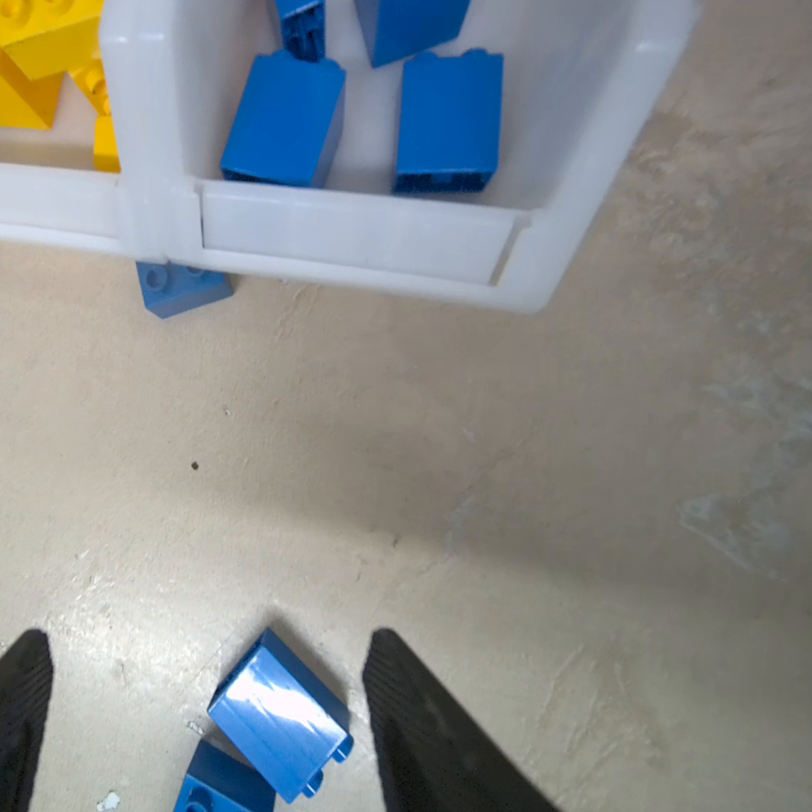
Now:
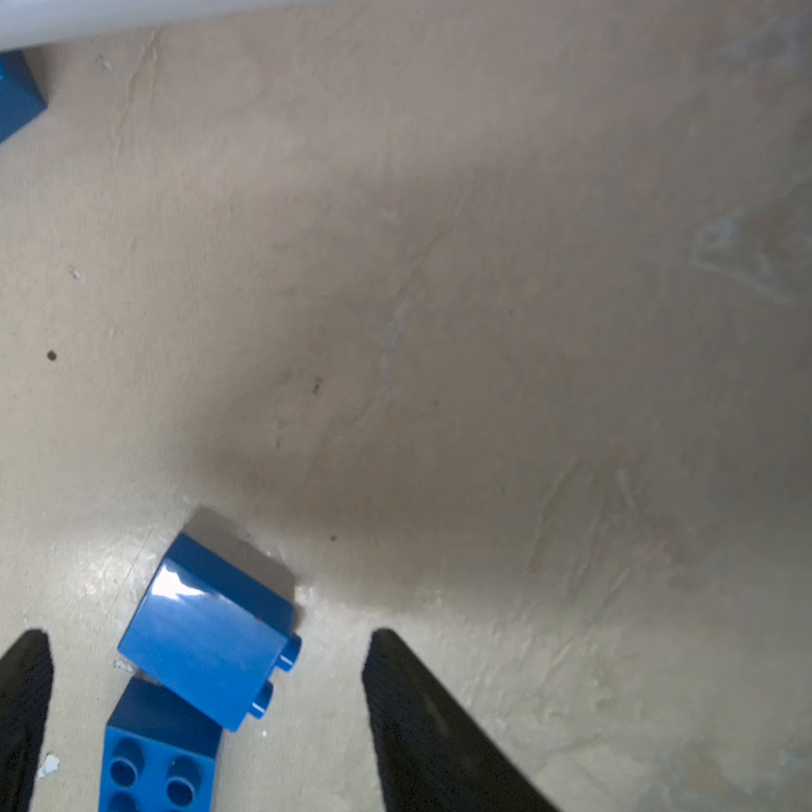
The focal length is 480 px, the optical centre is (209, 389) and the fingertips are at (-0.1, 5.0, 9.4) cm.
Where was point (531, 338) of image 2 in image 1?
[561, 547]
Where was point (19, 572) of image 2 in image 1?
[126, 627]
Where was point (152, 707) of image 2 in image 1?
[222, 766]
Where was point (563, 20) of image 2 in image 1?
[605, 340]
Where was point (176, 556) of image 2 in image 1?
[267, 646]
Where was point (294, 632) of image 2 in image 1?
[349, 731]
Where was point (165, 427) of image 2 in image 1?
[272, 542]
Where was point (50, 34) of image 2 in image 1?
[264, 274]
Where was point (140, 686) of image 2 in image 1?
[210, 748]
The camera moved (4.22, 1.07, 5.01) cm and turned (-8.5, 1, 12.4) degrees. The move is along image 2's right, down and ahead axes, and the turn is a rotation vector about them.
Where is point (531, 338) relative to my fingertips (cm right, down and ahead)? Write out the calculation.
In image 1: (561, 547)
Lens distortion: small, but non-square pixels can throw off triangulation
Estimated depth ≈ 11.7 cm
Right of the camera = (x - centre x) × depth / focal length = (531 - 209) × 11.7 / 480 = 7.8 cm
Down from the camera = (y - centre y) × depth / focal length = (338 - 389) × 11.7 / 480 = -1.2 cm
Offset = (right, down, depth) - fingertips = (7.8, -1.2, 11.7) - (-0.1, 5.0, 9.4) = (7.9, -6.2, 2.3) cm
Between the fingers? no
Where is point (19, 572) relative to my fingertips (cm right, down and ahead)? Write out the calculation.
In image 1: (126, 627)
Lens distortion: small
Corrected for the turn = (126, 627) rotated by (8.5, -1, -12.4) degrees = (165, 557)
Disparity in x = 165 - 19 = 146 px
Pixels from centre = 165 - 209 = -44 px
Depth = (focal length × move right - pixels from centre × move ahead) / disparity = (480 × 4.22 - (-44) × 5.01) / 146 = (2025.6 - (-220.44)) / 146 = 2246.04 / 146 = 15.4 cm
Right of the camera ≈ -6.1 cm
Down from the camera ≈ 5.5 cm
Offset = (right, down, depth) - fingertips = (-6.1, 5.5, 15.4) - (-0.1, 5.0, 9.4) = (-6.0, 0.5, 6.0) cm
Between the fingers? no
